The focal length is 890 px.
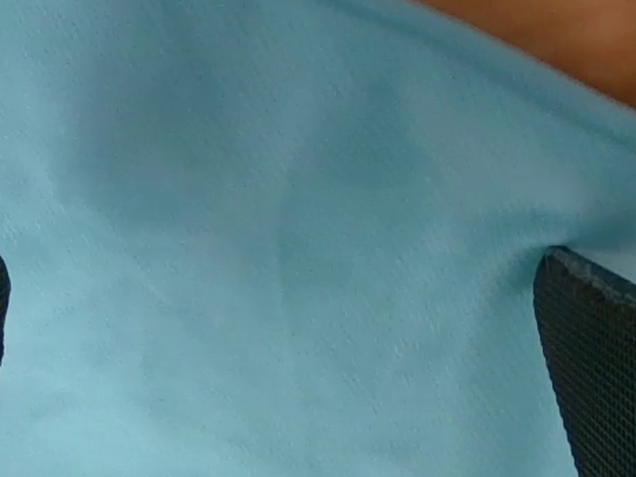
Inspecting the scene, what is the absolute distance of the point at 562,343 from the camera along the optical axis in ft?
0.46

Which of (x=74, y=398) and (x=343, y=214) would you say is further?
(x=74, y=398)

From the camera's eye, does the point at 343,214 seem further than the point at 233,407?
No

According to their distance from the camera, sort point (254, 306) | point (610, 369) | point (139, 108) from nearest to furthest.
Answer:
point (610, 369) < point (139, 108) < point (254, 306)

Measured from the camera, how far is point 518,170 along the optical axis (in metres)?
0.14

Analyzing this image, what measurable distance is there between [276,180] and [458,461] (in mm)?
78

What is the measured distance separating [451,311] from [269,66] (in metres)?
0.06

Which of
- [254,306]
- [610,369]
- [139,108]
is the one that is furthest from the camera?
[254,306]

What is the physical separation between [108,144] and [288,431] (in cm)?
7.8

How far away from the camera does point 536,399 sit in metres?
0.18

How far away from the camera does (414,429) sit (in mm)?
190

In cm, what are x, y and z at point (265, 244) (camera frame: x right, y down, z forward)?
(-1.0, 0.1, 16.5)

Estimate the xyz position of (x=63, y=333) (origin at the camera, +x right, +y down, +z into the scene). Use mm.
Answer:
(-56, 21, 193)

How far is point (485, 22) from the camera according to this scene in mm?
129

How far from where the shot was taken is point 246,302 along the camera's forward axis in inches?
6.93

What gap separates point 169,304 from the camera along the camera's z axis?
0.18 m

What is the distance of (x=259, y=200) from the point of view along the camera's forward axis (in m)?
0.16

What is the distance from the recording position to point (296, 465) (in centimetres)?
20.6

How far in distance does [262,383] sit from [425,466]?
4.0 centimetres

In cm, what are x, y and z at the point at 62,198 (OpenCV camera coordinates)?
(-4.9, -0.8, 16.8)

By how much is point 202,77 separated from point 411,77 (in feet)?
0.11

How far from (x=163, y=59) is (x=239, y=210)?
0.105 feet
